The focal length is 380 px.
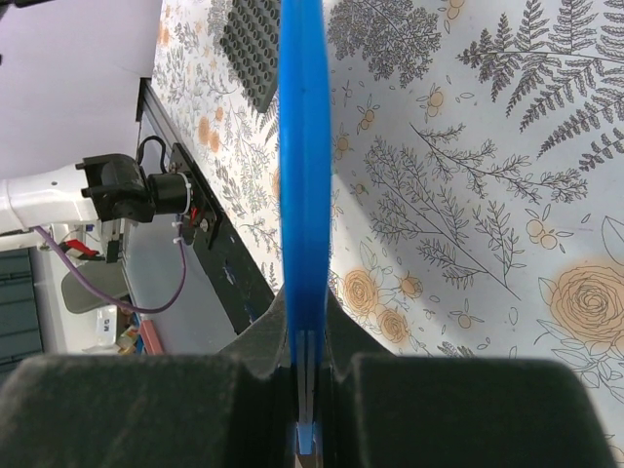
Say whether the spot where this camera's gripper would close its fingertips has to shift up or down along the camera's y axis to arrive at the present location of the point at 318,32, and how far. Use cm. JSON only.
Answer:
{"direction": "up", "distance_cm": 5.4}

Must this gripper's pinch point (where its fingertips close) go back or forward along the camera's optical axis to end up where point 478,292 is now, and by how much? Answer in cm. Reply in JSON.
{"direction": "forward", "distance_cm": 9.5}

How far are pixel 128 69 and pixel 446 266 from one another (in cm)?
72.2

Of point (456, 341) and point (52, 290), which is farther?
point (52, 290)

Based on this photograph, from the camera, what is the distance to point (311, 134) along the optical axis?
60 millimetres

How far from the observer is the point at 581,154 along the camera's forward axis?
0.632ft

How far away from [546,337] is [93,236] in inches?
51.39

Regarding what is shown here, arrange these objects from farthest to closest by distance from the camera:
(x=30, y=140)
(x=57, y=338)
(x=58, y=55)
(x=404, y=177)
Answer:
(x=57, y=338) > (x=30, y=140) > (x=58, y=55) > (x=404, y=177)

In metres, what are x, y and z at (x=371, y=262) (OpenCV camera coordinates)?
(0.049, 0.020, 0.315)

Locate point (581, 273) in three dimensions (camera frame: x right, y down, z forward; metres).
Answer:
(0.140, 0.018, 0.198)

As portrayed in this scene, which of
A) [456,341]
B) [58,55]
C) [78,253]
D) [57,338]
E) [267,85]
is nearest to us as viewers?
[456,341]

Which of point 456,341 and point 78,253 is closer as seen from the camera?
point 456,341

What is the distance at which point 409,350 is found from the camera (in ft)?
0.965

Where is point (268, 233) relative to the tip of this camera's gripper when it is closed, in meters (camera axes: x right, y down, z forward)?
(-0.048, -0.025, 0.288)

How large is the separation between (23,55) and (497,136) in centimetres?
75.2

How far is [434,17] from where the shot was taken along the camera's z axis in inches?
9.79

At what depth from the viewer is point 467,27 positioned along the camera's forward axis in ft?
0.761

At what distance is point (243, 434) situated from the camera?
0.042m

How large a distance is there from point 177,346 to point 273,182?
0.481 metres

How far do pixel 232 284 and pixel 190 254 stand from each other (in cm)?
15.9

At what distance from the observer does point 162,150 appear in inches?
25.35

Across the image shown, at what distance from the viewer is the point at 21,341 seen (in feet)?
7.860

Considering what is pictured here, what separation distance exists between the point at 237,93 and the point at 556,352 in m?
0.415

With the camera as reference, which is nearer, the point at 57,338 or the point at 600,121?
the point at 600,121

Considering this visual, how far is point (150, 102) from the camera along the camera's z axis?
0.728m

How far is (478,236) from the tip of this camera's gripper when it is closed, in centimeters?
14.1

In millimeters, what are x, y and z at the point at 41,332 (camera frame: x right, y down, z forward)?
(-1721, 600, 2404)
